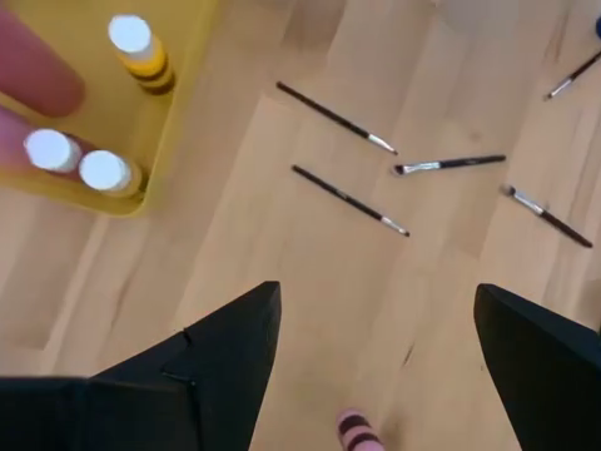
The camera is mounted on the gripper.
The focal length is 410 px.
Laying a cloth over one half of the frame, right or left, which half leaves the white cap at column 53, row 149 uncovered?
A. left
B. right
B
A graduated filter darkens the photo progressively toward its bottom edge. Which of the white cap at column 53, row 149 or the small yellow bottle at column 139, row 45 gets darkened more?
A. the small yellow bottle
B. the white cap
B
